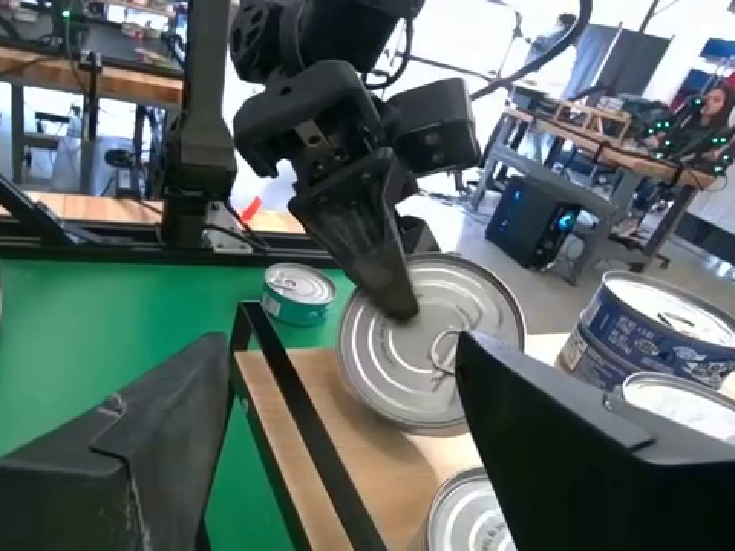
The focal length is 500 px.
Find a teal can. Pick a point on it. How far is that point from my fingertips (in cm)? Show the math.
Where the fingertips would meet: at (353, 357), depth ≈ 10.9 cm
Teal can: at (302, 294), depth ≈ 56.1 cm
Forward = object depth - fingertip depth = 56.1 - 10.9 = 45.2 cm
Right of the fingertips ≈ -1.3 cm
Down from the fingertips ≈ 0.6 cm
Total distance = √(forward² + right² + down²) = √(45.2² + (-1.3)² + 0.6²) = 45.2 cm
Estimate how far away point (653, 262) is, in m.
3.858
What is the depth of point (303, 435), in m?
0.188
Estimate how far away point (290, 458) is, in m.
0.215
